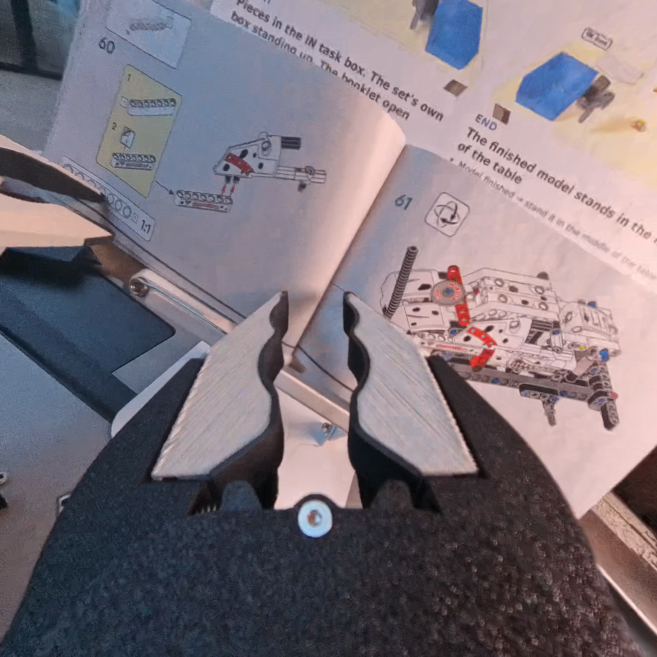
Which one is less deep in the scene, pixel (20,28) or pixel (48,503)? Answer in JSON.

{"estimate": "pixel (48,503)"}

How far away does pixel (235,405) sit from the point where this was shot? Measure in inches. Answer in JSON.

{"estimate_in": 3.0}

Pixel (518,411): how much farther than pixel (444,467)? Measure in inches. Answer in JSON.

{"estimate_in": 3.9}

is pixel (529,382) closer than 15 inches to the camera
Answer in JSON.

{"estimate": true}

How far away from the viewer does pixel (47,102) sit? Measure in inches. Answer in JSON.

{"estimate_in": 77.8}

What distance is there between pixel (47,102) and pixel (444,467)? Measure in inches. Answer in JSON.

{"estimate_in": 124.4}

